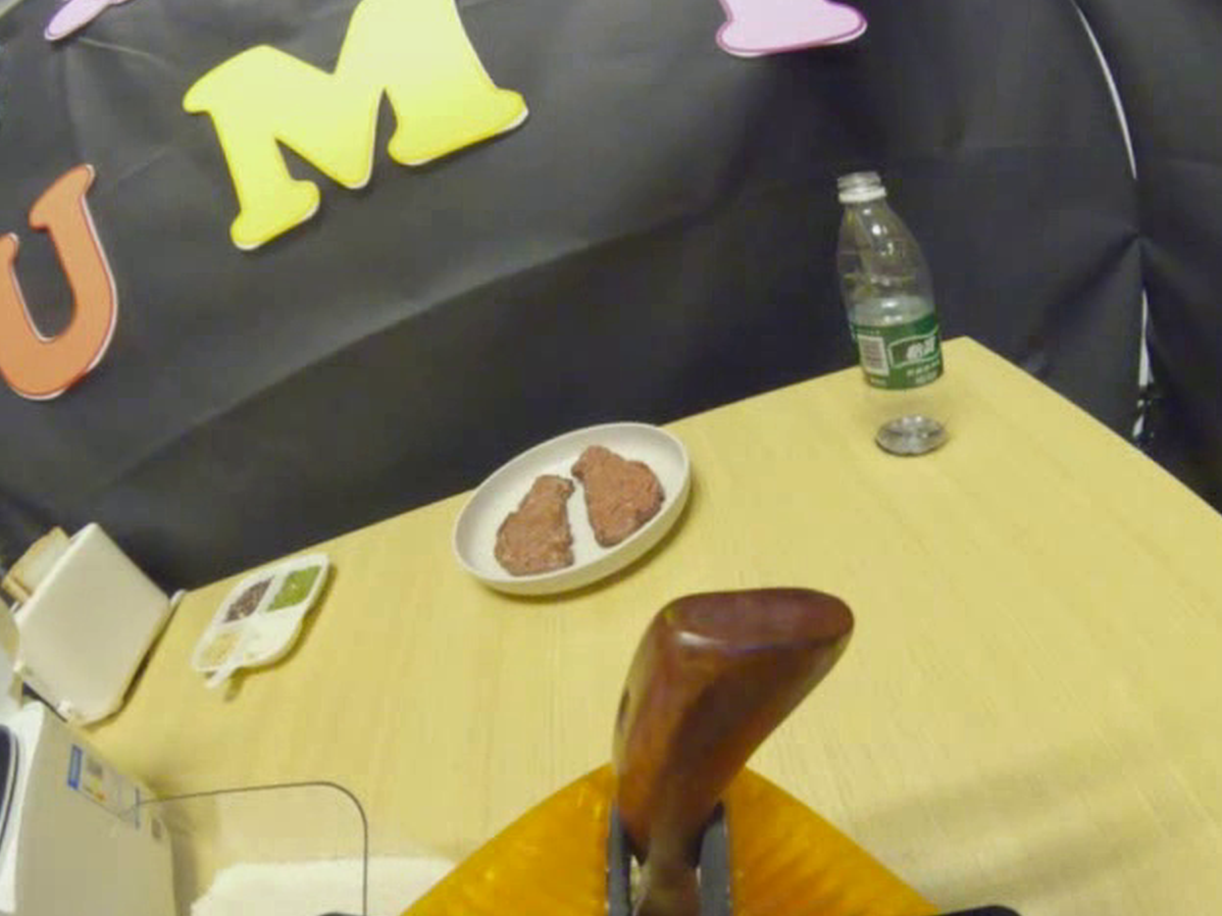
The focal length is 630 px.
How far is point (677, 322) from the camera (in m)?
0.660
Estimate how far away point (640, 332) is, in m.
0.661
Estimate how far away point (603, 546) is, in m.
0.470
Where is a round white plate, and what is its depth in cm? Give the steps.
Location: (638, 442)
Edge pixels: (461, 561), (686, 459)
Size in the image = sqrt((686 - 461)^2 + (561 - 459)^2) = 247 px
True size: about 20.7 cm
Distance from the camera = focal length * true size / size in the image = 630 * 20.7 / 247 = 52.8 cm
